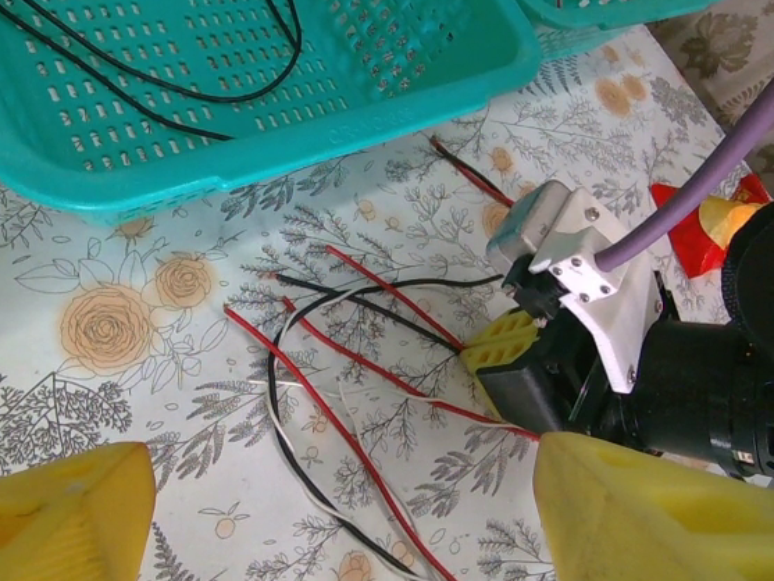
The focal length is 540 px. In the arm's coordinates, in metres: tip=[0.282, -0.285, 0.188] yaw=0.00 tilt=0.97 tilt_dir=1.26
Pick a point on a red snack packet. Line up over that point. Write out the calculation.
Red snack packet: pixel (698, 255)
Spot straight below the gripper: (185, 501)
Gap right in the image: about 0.378 m
Gap up in the image: about 0.183 m
Image right, in the arm's axes = (cos(yaw), sin(yaw)) = (cos(0.00), sin(0.00)) = (1.000, 0.000)
Image up, in the arm's axes = (-sin(yaw), cos(yaw)) = (0.000, 1.000)
Move = gap right * image right + gap up * image up = 0.378 * (1.000, 0.000) + 0.183 * (0.000, 1.000) = (0.378, 0.183) m
Target = tip + move = (0.282, -0.285) + (0.378, 0.183) = (0.660, -0.102) m
Distance to move = sqrt(0.378^2 + 0.183^2) = 0.420 m
Lined up to begin with (within 0.02 m)? 0.420 >= 0.02, so no
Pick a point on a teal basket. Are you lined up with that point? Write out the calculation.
Teal basket: pixel (414, 28)
Spot straight below the gripper: (185, 501)
Gap right in the image: about 0.094 m
Gap up in the image: about 0.257 m
Image right, in the arm's axes = (cos(yaw), sin(yaw)) = (cos(0.00), sin(0.00)) = (1.000, 0.000)
Image up, in the arm's axes = (-sin(yaw), cos(yaw)) = (0.000, 1.000)
Move = gap right * image right + gap up * image up = 0.094 * (1.000, 0.000) + 0.257 * (0.000, 1.000) = (0.094, 0.257) m
Target = tip + move = (0.282, -0.285) + (0.094, 0.257) = (0.376, -0.028) m
Distance to move = sqrt(0.094^2 + 0.257^2) = 0.274 m
Lined up (within 0.02 m)? 0.274 >= 0.02, so no
